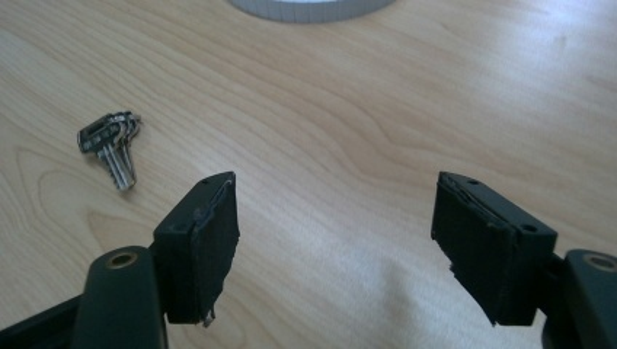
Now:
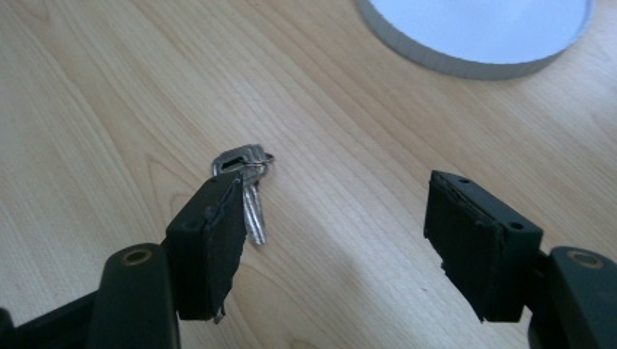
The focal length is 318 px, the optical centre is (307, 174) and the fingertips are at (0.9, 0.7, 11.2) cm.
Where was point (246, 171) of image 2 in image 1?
[110, 131]
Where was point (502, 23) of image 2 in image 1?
out of view
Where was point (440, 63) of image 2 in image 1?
[296, 13]
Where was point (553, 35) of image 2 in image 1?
out of view
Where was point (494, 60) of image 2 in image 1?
out of view
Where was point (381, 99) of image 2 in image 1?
[248, 53]
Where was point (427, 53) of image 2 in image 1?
[281, 7]
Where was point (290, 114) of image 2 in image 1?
[161, 83]
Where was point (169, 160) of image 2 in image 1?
[39, 146]
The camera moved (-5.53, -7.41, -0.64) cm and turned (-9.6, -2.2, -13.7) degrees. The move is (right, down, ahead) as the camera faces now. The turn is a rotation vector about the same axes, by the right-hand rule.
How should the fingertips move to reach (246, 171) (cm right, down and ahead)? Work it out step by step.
In image 1: (110, 131)
Lens distortion: small
Without the rotation = (110, 131) rotated by (9.6, 2.2, 13.7) degrees = (140, 31)
Shift in y = 31 − 171 = -140 px
Pixels from centre = 31 − 174 = -143 px
Depth = (focal length × move down − pixels from centre × move ahead) / shift = (318 × (-7.41) − (-143) × (-0.64)) / (-140) = (-2356.38 − 91.52) / (-140) = -2447.9 / (-140) = 17.5 cm
Right of the camera = (x − centre x) × depth / focal length = (246 − 307) × 17.5 / 318 = -3.4 cm
Down from the camera = (y − centre y) × depth / focal length = (171 − 174) × 17.5 / 318 = -0.2 cm
From the fingertips = (right, down, depth) − fingertips = (-3.4, -0.2, 17.5) − (0.9, 0.7, 11.2) = (-4.3, -0.9, 6.3) cm
Between the fingers? no
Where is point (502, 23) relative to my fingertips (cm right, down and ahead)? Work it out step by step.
In image 1: out of view, so can't triangulate
Depth by eye ≈ 21.5 cm
Right of the camera = (x − centre x) × depth / focal length = (502 − 307) × 21.5 / 318 = 13.2 cm
Down from the camera = (y − centre y) × depth / focal length = (23 − 174) × 21.5 / 318 = -10.2 cm
From the fingertips = (right, down, depth) − fingertips = (13.2, -10.2, 21.5) − (0.9, 0.7, 11.2) = (12.3, -10.9, 10.3) cm
Between the fingers? no
